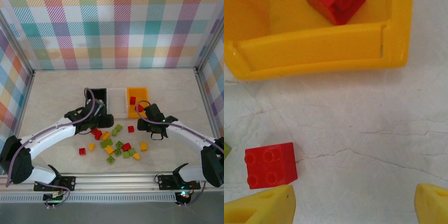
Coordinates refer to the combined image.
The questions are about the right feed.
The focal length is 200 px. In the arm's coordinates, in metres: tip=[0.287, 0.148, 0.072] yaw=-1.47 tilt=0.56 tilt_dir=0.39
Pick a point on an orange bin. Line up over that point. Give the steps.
Orange bin: pixel (318, 50)
Going straight down, the gripper lands at: (367, 171)
Gap right in the image ≈ -0.025 m
Gap up in the image ≈ 0.081 m
Image right, in the arm's axes = (cos(yaw), sin(yaw)) = (cos(-1.47), sin(-1.47)) = (0.101, -0.995)
Image up, in the arm's axes = (-sin(yaw), cos(yaw)) = (0.995, 0.101)
Move = gap right × image right + gap up × image up = -0.025 × (0.101, -0.995) + 0.081 × (0.995, 0.101) = (0.078, 0.033) m
New position = tip + move = (0.287, 0.148) + (0.078, 0.033) = (0.365, 0.181) m
Length of the move = √(0.078² + 0.033²) = 0.085 m
Already lined up (within 0.02 m)? 0.085 ≥ 0.02, so no
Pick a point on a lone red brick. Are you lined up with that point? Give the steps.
Lone red brick: pixel (271, 165)
Going straight down, the gripper lands at: (367, 171)
Gap right in the image ≈ -0.071 m
Gap up in the image ≈ 0.006 m
Image right, in the arm's axes = (cos(yaw), sin(yaw)) = (cos(-1.47), sin(-1.47)) = (0.101, -0.995)
Image up, in the arm's axes = (-sin(yaw), cos(yaw)) = (0.995, 0.101)
Move = gap right × image right + gap up × image up = -0.071 × (0.101, -0.995) + 0.006 × (0.995, 0.101) = (-0.001, 0.071) m
New position = tip + move = (0.287, 0.148) + (-0.001, 0.071) = (0.286, 0.219) m
Length of the move = √((-0.001)² + 0.071²) = 0.071 m
Lined up (within 0.02 m)? 0.071 ≥ 0.02, so no
